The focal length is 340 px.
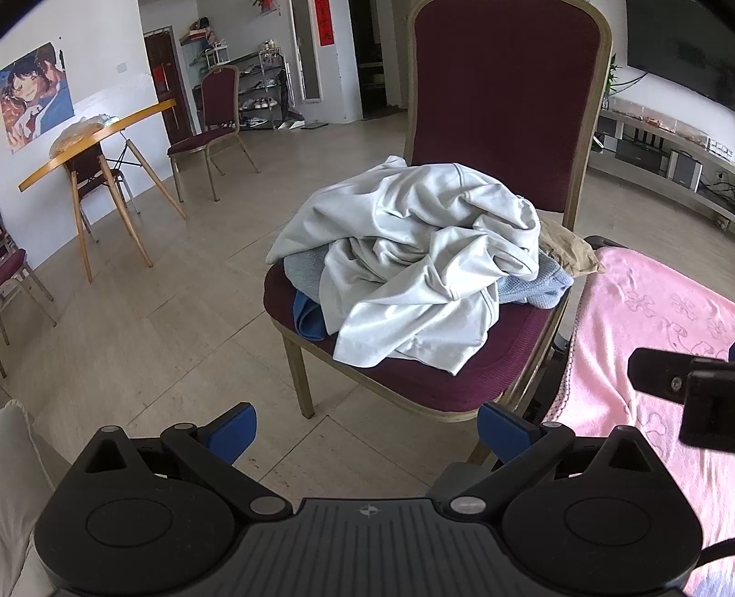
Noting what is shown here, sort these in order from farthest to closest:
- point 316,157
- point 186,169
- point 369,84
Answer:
1. point 369,84
2. point 186,169
3. point 316,157

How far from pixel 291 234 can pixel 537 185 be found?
1.351ft

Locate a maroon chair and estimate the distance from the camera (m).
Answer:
(459,381), 0.332 m

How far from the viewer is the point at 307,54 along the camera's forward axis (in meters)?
2.87

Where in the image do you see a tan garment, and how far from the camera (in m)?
(570, 252), 0.463 m

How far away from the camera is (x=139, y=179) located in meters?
2.47

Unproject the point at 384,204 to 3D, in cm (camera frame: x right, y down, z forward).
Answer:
(1.7, -9.7, 34.5)

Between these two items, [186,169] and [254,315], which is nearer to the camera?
[254,315]

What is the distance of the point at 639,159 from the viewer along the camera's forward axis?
157.5 cm

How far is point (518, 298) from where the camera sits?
0.36 m

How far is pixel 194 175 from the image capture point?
8.319 feet

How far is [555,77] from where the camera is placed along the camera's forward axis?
16.14 inches

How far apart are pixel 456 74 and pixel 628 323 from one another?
51.8 centimetres

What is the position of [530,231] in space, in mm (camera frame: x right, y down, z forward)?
(164, -71, 316)

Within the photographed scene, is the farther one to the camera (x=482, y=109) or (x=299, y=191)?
(x=299, y=191)

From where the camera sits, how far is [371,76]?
3.40m

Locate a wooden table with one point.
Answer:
(91,142)

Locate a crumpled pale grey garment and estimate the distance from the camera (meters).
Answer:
(413,257), 0.334 meters

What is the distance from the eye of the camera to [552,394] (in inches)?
14.37

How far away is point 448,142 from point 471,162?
0.192 feet

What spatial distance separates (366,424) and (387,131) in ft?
8.80
